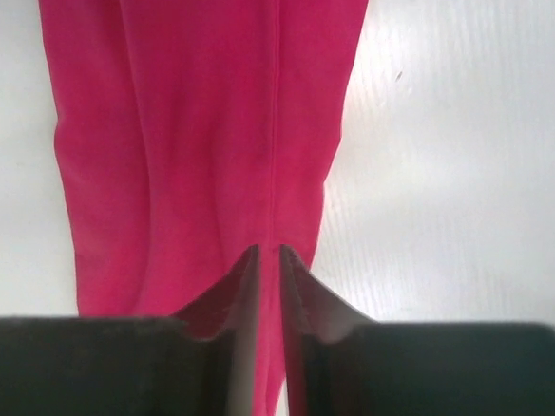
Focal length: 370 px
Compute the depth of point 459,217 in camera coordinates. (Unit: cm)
24.6cm.

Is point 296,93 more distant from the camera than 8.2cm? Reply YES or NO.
YES.

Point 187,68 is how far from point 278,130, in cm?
5.7cm.

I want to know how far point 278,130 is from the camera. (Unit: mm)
203mm.

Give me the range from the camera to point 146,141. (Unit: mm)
202mm.

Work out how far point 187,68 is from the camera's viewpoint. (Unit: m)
0.190m.

